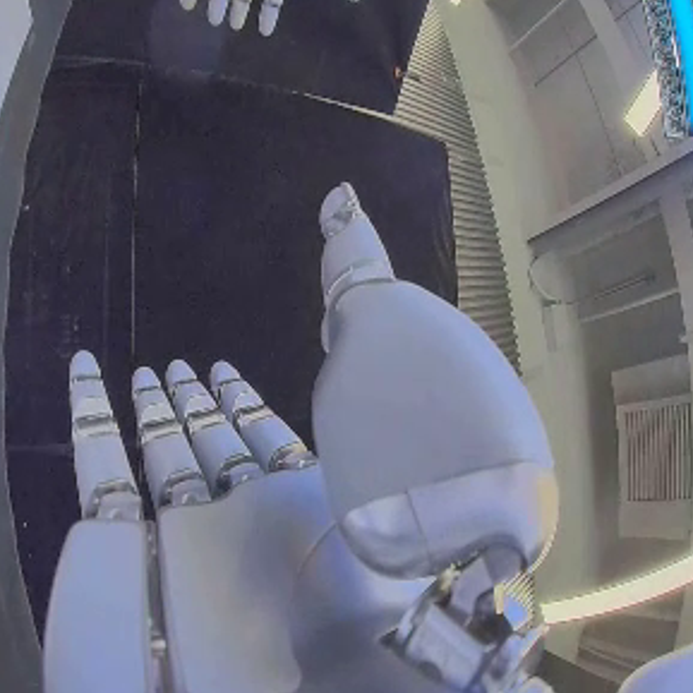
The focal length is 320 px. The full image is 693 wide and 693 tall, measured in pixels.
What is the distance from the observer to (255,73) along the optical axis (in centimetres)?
75.5

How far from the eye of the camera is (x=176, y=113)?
2.201 ft

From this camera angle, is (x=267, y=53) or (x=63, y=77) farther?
(x=267, y=53)

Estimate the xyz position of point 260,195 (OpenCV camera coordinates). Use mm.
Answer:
(-222, -308, 768)

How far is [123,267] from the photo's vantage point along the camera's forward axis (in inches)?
25.10

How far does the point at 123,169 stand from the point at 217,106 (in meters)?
0.286

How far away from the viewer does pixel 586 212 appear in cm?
156.3

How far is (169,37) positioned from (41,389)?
785 millimetres

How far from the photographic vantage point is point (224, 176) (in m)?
0.727

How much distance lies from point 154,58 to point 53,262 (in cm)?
50.7

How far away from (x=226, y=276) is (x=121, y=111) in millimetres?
464

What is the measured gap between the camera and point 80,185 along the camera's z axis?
0.562 meters

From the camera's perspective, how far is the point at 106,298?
2.020 ft

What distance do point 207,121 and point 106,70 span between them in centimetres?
31.4

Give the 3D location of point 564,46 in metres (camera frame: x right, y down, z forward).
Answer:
(1.782, -1.780, 1.738)

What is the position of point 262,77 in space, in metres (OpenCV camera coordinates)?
(-0.238, -0.610, 0.764)

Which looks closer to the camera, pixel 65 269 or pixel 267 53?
pixel 65 269

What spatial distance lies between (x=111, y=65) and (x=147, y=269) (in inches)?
18.72

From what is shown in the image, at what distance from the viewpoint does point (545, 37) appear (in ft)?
5.950

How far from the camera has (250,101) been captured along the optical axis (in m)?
0.761
